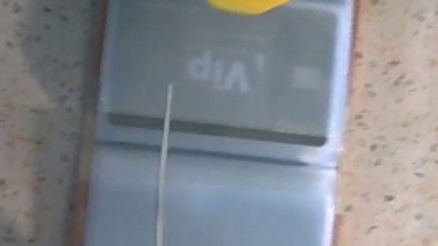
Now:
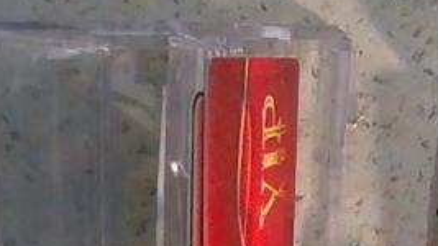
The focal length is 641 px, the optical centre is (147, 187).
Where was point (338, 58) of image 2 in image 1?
[8, 93]
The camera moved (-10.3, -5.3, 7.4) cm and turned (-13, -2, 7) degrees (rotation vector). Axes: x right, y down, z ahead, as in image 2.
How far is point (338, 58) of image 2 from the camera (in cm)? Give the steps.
Same point in image 1: (8, 93)
Lens distortion: small
Without the rotation = (8, 93) rotated by (13, 2, -7) degrees = (4, -44)
Shift in x = 4 − 338 = -334 px
Pixels from centre = 4 − 147 = -143 px
Depth = (focal length × move right − pixels from centre × move ahead) / shift = (641 × (-10.3) − (-143) × 7.4) / (-334) = (-6602.3 − (-1058.2)) / (-334) = -5544.1 / (-334) = 16.6 cm
